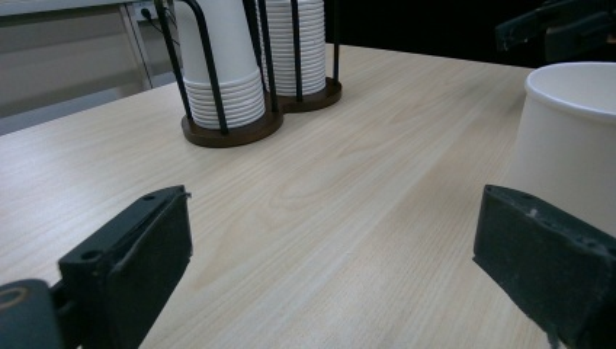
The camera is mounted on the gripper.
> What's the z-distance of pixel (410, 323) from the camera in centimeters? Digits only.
14.9
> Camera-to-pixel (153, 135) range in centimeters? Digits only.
33.1
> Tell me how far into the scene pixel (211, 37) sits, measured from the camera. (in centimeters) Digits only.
26.3
